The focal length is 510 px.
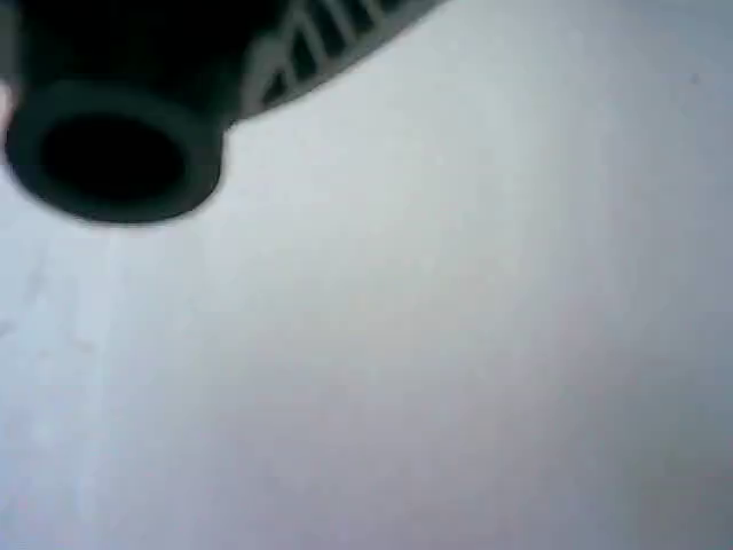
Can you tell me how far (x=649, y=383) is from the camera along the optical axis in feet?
0.720

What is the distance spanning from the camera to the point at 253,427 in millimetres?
219

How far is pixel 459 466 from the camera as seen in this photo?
0.734ft

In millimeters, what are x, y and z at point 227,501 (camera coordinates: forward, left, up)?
(224, 65, -98)

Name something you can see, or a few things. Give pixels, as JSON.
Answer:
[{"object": "sleeve", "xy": [115, 155]}]

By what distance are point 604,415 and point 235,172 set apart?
0.602 ft

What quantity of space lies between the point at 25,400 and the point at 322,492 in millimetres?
130

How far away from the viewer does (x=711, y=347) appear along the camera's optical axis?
218 mm

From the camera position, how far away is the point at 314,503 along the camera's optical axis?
0.225m

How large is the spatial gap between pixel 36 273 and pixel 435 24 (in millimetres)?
186

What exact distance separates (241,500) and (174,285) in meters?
0.097

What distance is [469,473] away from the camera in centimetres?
22.4

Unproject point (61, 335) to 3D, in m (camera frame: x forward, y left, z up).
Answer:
(0.212, 0.130, -0.024)

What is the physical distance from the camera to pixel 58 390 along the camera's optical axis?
0.216m

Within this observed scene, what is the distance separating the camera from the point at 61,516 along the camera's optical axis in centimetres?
22.4
